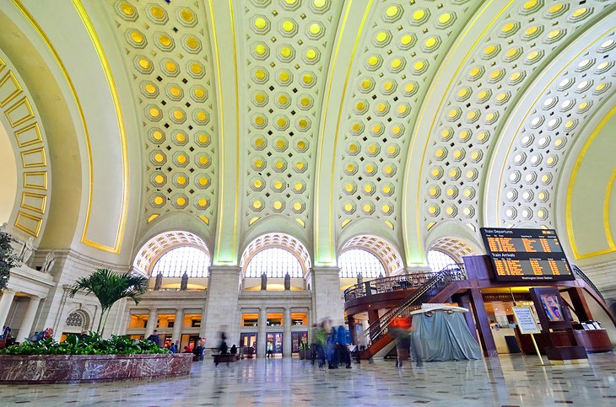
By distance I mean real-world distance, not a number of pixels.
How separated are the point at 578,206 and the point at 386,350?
20.4 m

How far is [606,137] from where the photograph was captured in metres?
21.2

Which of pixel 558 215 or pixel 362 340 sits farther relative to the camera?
pixel 558 215

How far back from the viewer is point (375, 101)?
63.8 ft

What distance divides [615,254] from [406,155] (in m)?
15.3

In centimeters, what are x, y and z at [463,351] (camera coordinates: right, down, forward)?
(491, 468, 955)

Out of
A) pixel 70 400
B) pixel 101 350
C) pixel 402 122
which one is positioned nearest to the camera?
pixel 70 400

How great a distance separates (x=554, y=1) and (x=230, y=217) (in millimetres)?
21794

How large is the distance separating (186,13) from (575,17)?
2083 cm

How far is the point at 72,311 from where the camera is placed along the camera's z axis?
1538 cm

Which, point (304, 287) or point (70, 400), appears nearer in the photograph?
point (70, 400)

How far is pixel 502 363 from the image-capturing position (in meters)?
7.80

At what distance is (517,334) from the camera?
12797 millimetres

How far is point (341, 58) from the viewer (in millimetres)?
16891

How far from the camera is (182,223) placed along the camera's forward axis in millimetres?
20438

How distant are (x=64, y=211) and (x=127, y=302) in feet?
21.9

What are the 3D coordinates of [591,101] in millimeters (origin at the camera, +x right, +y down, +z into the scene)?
(19565, -7035, 20859)

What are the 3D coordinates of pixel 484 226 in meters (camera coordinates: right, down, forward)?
(12.83, 1.65, 21.97)

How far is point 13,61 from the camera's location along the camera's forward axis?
12.6 metres

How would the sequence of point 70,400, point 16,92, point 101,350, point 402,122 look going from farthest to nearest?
point 402,122, point 16,92, point 101,350, point 70,400

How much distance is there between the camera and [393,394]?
3.72 meters

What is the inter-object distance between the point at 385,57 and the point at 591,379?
17297 mm
